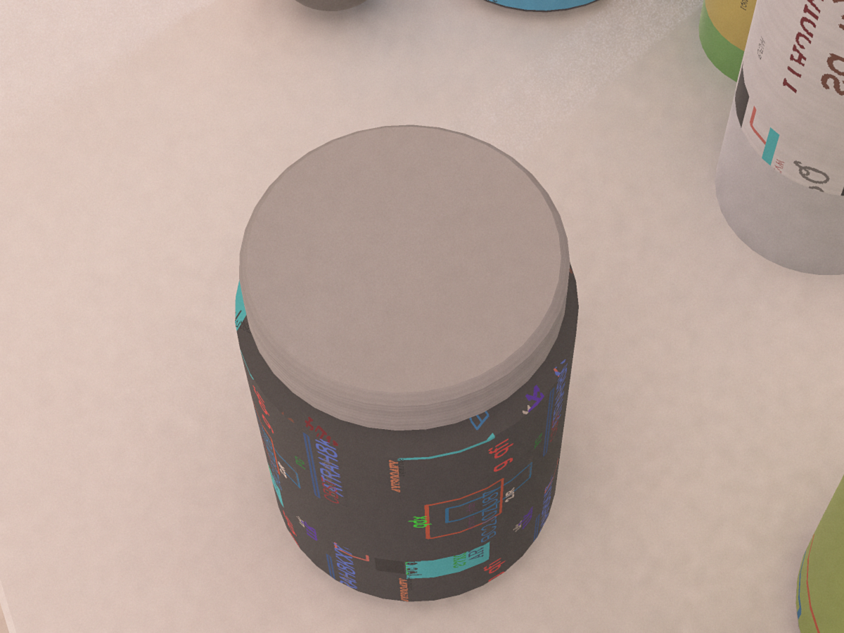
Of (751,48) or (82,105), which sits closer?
(751,48)

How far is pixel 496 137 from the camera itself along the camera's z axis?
0.49 m

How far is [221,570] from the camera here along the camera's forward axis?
418 mm

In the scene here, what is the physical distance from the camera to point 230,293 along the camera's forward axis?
18.10 inches

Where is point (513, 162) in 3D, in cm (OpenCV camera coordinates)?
(2.0, -3.3, 34.4)

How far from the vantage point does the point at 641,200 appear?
473 millimetres

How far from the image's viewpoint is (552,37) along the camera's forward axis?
50.5 centimetres

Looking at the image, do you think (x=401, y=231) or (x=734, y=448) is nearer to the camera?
(x=401, y=231)

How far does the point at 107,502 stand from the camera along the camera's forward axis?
0.43m

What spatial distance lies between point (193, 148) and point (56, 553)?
0.437 ft

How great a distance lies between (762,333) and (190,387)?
161 millimetres

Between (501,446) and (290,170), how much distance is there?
0.07m

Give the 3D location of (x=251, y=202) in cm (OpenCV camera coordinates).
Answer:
(-5.1, -3.4, 47.5)

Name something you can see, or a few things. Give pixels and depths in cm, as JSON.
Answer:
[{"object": "jar", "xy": [408, 356], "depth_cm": 32.1}]

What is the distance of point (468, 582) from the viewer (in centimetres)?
40.2

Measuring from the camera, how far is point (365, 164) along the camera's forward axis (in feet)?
1.13

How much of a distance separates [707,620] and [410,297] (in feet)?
0.45

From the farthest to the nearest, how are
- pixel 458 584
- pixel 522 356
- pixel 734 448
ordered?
pixel 734 448, pixel 458 584, pixel 522 356
